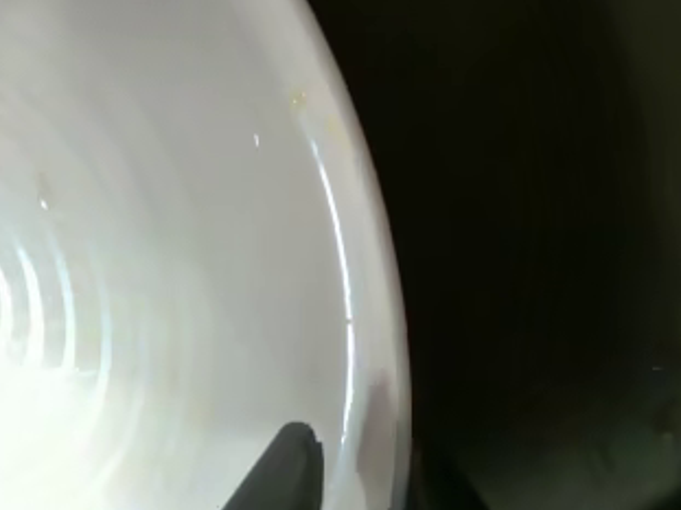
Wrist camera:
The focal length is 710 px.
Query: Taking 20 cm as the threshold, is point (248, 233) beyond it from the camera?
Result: no
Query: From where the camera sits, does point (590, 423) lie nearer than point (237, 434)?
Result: yes
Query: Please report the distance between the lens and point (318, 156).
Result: 10.3 cm
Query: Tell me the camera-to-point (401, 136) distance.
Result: 9.7 cm
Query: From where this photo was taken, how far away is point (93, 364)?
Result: 12.5 cm
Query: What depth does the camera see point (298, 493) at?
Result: 7.6 cm
